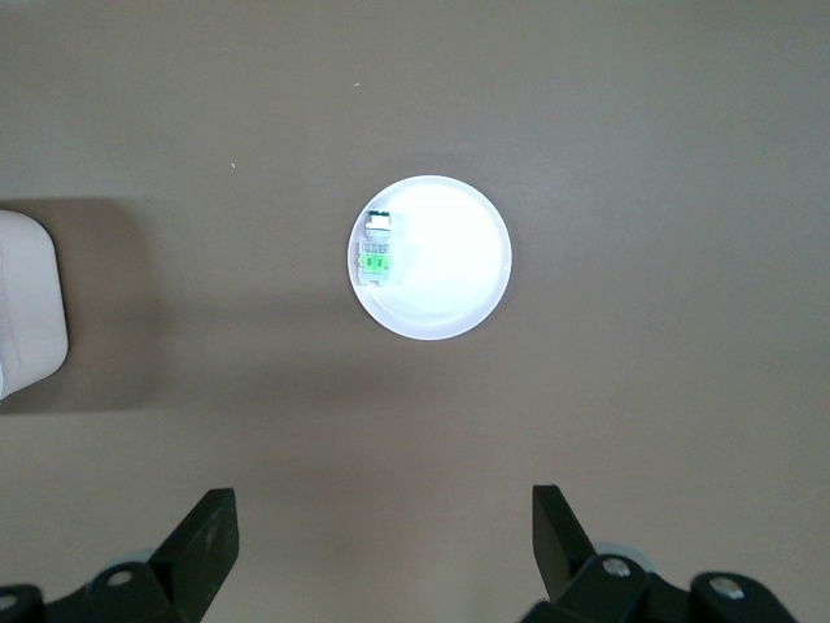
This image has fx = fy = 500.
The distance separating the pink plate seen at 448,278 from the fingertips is 434mm.
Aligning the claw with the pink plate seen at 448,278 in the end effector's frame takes 50mm right and 51mm up.
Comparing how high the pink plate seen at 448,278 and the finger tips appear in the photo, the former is higher.
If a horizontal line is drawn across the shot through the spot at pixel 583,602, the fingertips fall above it.
